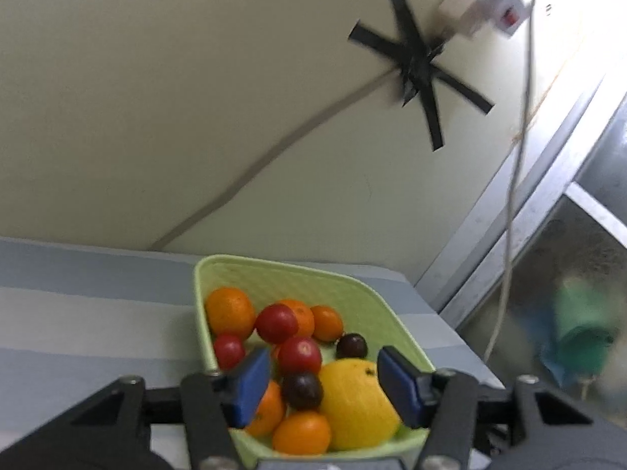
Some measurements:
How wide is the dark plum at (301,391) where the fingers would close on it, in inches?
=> The dark plum at (301,391): about 0.9 inches.
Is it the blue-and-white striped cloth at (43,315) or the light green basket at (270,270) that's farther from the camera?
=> The light green basket, by depth.
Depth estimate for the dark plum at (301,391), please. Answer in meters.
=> 0.204 meters.
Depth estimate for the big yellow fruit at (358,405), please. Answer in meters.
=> The big yellow fruit at (358,405) sits about 0.209 meters away.
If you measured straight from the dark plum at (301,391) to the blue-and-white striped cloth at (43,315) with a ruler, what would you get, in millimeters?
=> It comes to 185 millimeters.
